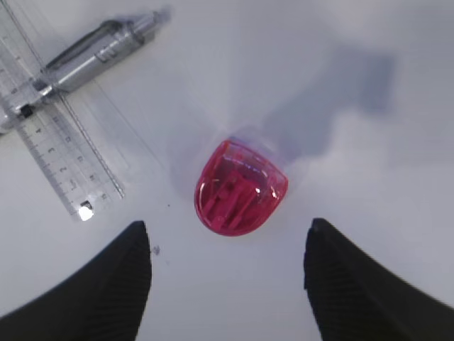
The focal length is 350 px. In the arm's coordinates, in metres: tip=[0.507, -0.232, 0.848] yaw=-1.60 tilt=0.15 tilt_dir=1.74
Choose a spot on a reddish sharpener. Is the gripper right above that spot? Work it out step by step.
Reddish sharpener: pixel (242, 188)
Spot straight below the gripper: (235, 176)
Gap right in the picture: about 0.003 m
Gap up in the picture: about -0.006 m
Picture right, in the arm's axes = (cos(yaw), sin(yaw)) = (cos(-1.60), sin(-1.60)) = (-0.029, -1.000)
Picture up, in the arm's axes = (-sin(yaw), cos(yaw)) = (1.000, -0.029)
Move = gap right * picture right + gap up * picture up = 0.003 * (-0.029, -1.000) + (-0.006) * (1.000, -0.029) = (-0.006, -0.003) m
New position = tip + move = (0.507, -0.232) + (-0.006, -0.003) = (0.501, -0.235) m
Length of the move = sqrt((-0.006)^2 + (-0.003)^2) = 0.007 m
Lined up (within 0.02 m)? 0.007 < 0.02, so yes
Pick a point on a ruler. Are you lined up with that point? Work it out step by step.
Ruler: pixel (54, 135)
Spot straight below the gripper: (235, 176)
Gap right in the picture: about -0.085 m
Gap up in the picture: about 0.013 m
Picture right, in the arm's axes = (cos(yaw), sin(yaw)) = (cos(-1.60), sin(-1.60)) = (-0.029, -1.000)
Picture up, in the arm's axes = (-sin(yaw), cos(yaw)) = (1.000, -0.029)
Move = gap right * picture right + gap up * picture up = -0.085 * (-0.029, -1.000) + 0.013 * (1.000, -0.029) = (0.015, 0.085) m
New position = tip + move = (0.507, -0.232) + (0.015, 0.085) = (0.522, -0.147) m
Length of the move = sqrt(0.015^2 + 0.085^2) = 0.086 m
Lined up (within 0.02 m)? 0.086 >= 0.02, so no
